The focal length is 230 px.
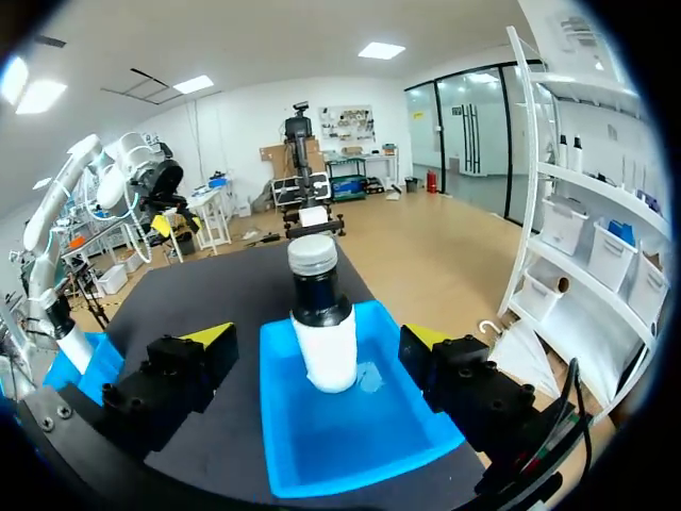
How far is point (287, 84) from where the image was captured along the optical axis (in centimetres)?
343.6

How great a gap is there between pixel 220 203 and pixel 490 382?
322.6cm

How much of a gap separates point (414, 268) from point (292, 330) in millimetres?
1770

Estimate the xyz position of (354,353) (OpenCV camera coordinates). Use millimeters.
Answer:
(30, 117, 231)

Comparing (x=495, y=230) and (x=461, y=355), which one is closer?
(x=461, y=355)

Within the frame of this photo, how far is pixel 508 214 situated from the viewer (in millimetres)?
2471

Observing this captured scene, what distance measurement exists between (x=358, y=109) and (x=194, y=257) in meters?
4.04

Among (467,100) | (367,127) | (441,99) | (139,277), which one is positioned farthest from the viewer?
(367,127)

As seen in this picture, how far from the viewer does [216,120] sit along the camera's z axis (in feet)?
11.07

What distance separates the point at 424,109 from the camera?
3.66 meters

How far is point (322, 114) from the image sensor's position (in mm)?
3860

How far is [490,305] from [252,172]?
4160 mm

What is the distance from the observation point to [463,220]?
8.606 ft

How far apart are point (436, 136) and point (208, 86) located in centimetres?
431.6

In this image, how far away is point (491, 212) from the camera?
9.173 ft

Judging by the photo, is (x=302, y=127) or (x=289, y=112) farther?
(x=289, y=112)

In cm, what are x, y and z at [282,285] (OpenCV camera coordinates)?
(-10.2, 8.3, 49.5)

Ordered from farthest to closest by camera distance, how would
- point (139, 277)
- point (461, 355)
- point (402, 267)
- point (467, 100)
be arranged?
point (467, 100) → point (139, 277) → point (402, 267) → point (461, 355)

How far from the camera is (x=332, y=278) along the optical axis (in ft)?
0.61

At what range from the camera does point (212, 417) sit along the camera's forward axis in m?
0.21

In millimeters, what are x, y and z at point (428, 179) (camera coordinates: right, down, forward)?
(1968, -1367, 3963)

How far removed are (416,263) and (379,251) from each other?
41.7 cm

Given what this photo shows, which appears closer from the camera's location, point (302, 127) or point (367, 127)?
point (302, 127)
